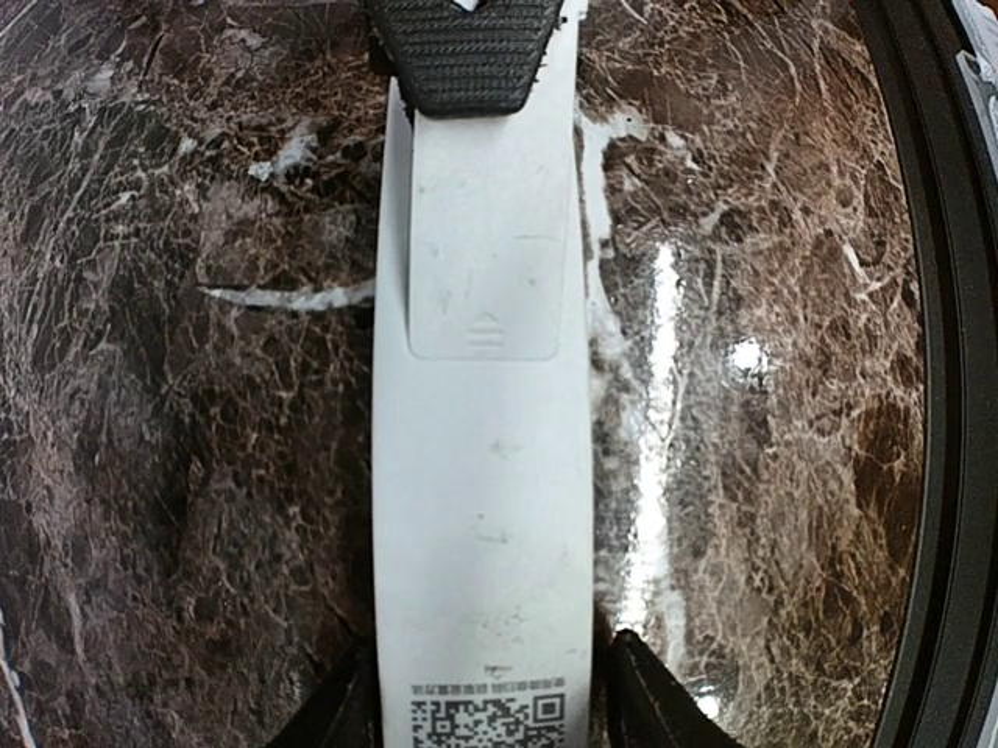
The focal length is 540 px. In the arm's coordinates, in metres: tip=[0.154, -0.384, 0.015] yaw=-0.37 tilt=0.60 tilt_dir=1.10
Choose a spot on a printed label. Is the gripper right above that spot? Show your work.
Printed label: pixel (487, 720)
Spot straight below the gripper: (498, 659)
Offset right in the image ≈ -0.004 m
Offset up in the image ≈ -0.005 m
Image right, in the arm's axes = (cos(yaw), sin(yaw)) = (cos(-0.37), sin(-0.37)) = (0.932, -0.362)
Image up, in the arm's axes = (-sin(yaw), cos(yaw)) = (0.362, 0.932)
Move = offset right · image right + offset up · image up = -0.004 · (0.932, -0.362) + (-0.005) · (0.362, 0.932) = (-0.006, -0.003) m
New position = tip + move = (0.154, -0.384) + (-0.006, -0.003) = (0.148, -0.387) m
Length of the move = √((-0.006)² + (-0.003)²) = 0.007 m
Lined up (within 0.02 m)? 0.007 < 0.02, so yes
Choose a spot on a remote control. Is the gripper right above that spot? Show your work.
Remote control: pixel (487, 515)
Spot straight below the gripper: (498, 659)
Offset right in the image ≈ -0.003 m
Offset up in the image ≈ 0.030 m
Image right, in the arm's axes = (cos(yaw), sin(yaw)) = (cos(-0.37), sin(-0.37)) = (0.932, -0.362)
Image up, in the arm's axes = (-sin(yaw), cos(yaw)) = (0.362, 0.932)
Move = offset right · image right + offset up · image up = -0.003 · (0.932, -0.362) + 0.030 · (0.362, 0.932) = (0.008, 0.029) m
New position = tip + move = (0.154, -0.384) + (0.008, 0.029) = (0.162, -0.355) m
Length of the move = √(0.008² + 0.029²) = 0.030 m
Lined up (within 0.02 m)? 0.030 ≥ 0.02, so no
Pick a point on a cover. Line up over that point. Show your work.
Cover: pixel (487, 232)
Spot straight below the gripper: (498, 659)
Offset right in the image ≈ -0.003 m
Offset up in the image ≈ 0.072 m
Image right, in the arm's axes = (cos(yaw), sin(yaw)) = (cos(-0.37), sin(-0.37)) = (0.932, -0.362)
Image up, in the arm's axes = (-sin(yaw), cos(yaw)) = (0.362, 0.932)
Move = offset right · image right + offset up · image up = -0.003 · (0.932, -0.362) + 0.072 · (0.362, 0.932) = (0.023, 0.068) m
New position = tip + move = (0.154, -0.384) + (0.023, 0.068) = (0.177, -0.316) m
Length of the move = √(0.023² + 0.068²) = 0.072 m
Lined up before moving (within 0.02 m)? 0.072 ≥ 0.02, so no
